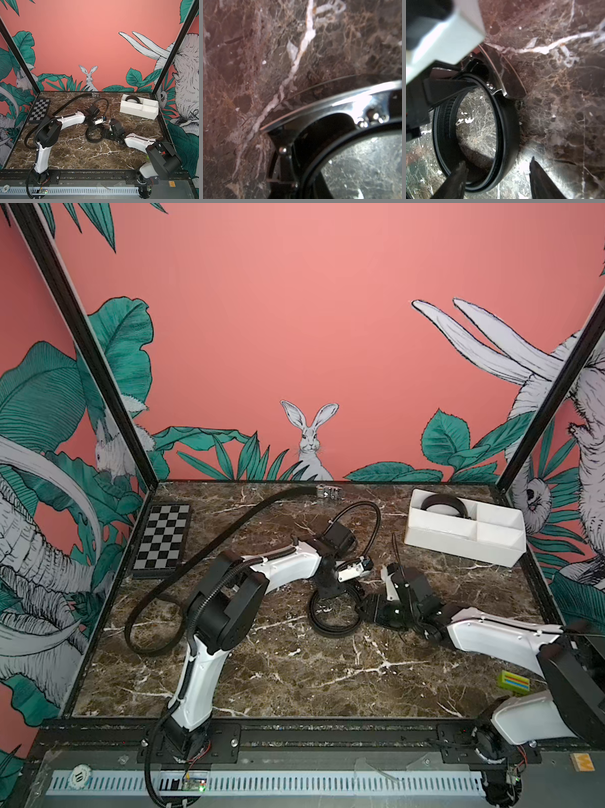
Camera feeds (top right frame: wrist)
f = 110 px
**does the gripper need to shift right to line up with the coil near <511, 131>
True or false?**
true

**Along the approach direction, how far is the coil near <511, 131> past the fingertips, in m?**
0.026

